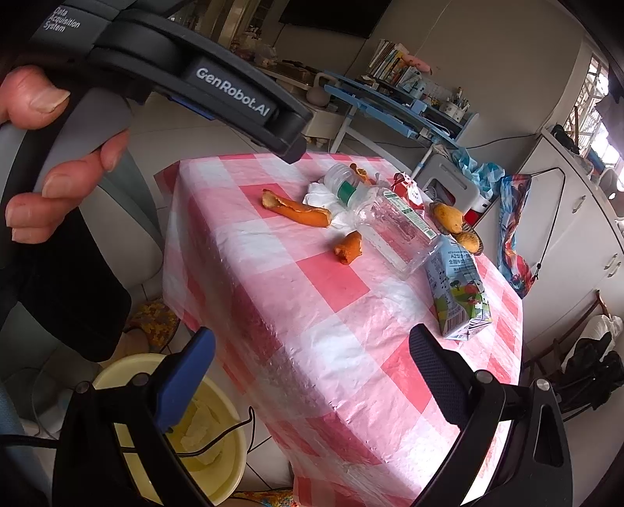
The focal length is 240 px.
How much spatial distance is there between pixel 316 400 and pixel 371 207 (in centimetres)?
19.8

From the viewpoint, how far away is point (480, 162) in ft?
3.49

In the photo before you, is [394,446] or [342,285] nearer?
[394,446]

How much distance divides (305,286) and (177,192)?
185 mm

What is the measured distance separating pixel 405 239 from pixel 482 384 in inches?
7.71

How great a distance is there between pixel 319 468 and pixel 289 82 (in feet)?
6.42

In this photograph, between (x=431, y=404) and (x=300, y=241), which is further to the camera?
(x=300, y=241)

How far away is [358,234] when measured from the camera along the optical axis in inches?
9.56

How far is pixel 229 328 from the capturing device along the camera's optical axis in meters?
0.22

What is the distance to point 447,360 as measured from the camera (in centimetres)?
7.6

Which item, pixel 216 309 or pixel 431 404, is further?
pixel 216 309

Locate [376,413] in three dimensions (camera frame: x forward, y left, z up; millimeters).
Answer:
(139, -45, -106)

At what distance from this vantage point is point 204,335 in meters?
0.09

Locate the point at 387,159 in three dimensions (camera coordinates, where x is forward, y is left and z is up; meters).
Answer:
(1.298, -0.452, 0.614)

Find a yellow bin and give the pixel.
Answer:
(210,429)

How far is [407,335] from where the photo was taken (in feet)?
0.67

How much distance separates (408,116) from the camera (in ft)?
2.95

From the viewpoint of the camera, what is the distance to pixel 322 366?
152 mm
